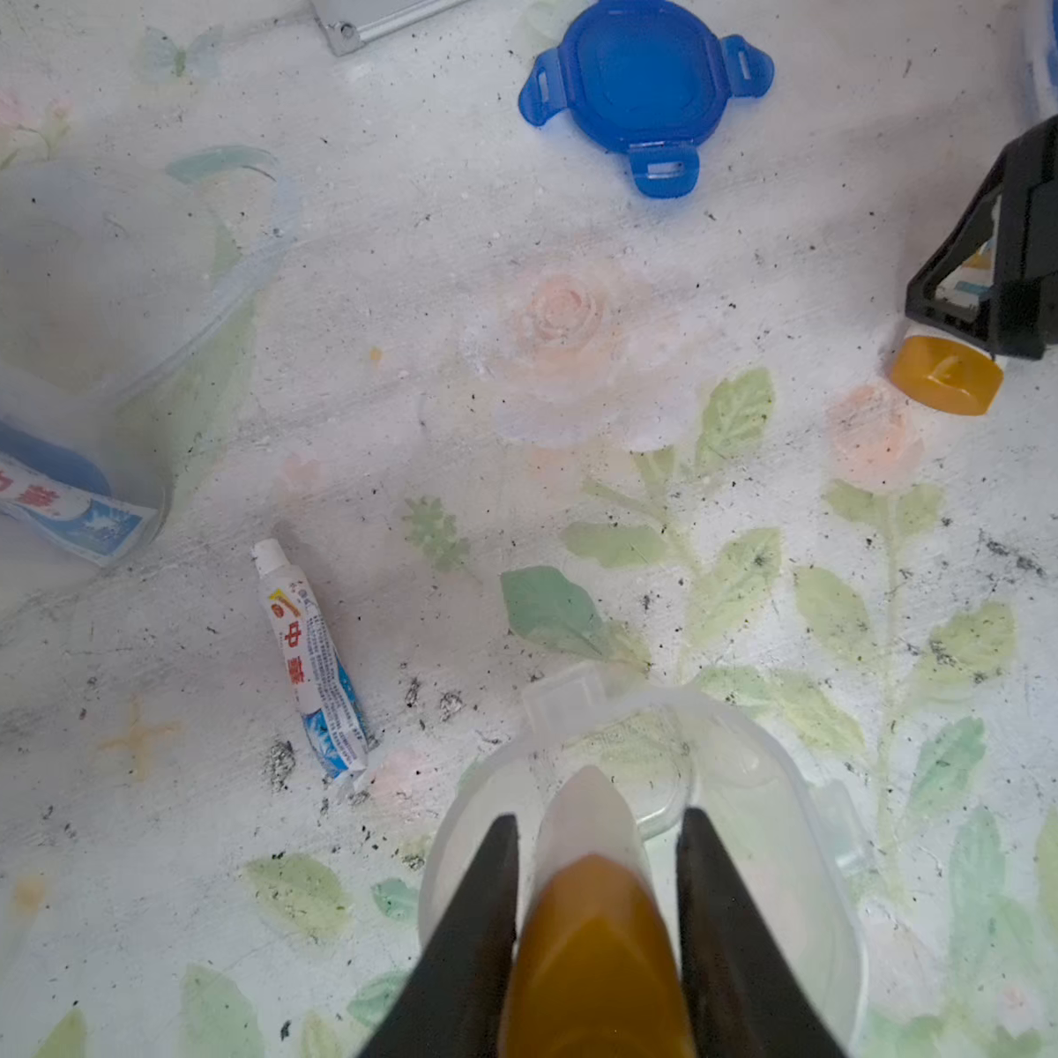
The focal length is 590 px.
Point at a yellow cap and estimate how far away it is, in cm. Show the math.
Pixel: (949, 376)
Opposite edges: (899, 355), (995, 395)
Size in the image = √((995 − 899)² + (395 − 355)²) = 104 px
Real size ≈ 4.5 cm
Distance from the camera = focal length × real size ÷ size in the image = 590 × 4.5 ÷ 104 = 25.5 cm
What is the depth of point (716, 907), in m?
0.073
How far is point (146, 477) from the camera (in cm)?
25.9
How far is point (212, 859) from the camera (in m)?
0.233
